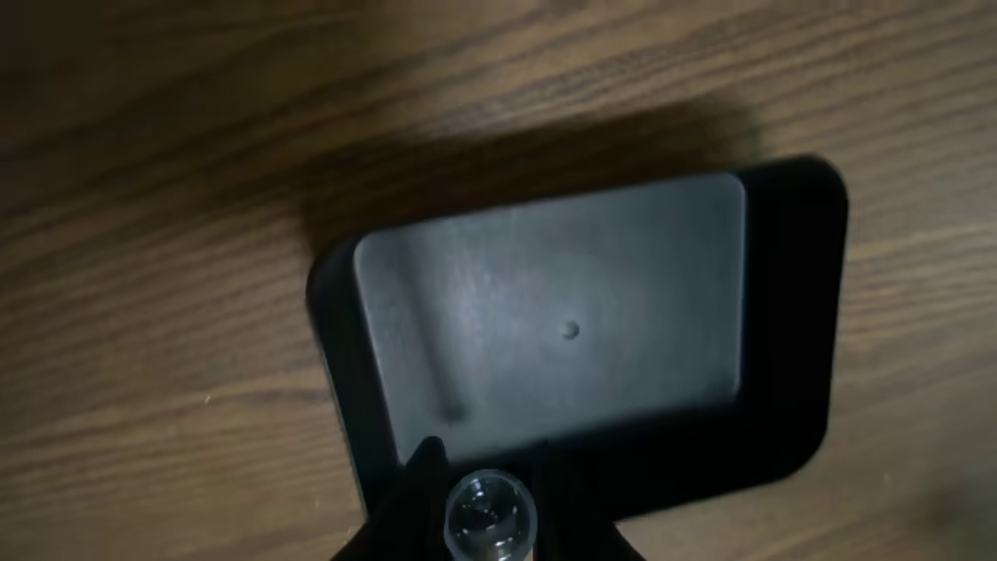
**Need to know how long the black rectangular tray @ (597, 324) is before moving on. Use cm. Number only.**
18.2

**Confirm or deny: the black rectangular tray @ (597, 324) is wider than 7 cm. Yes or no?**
Yes.

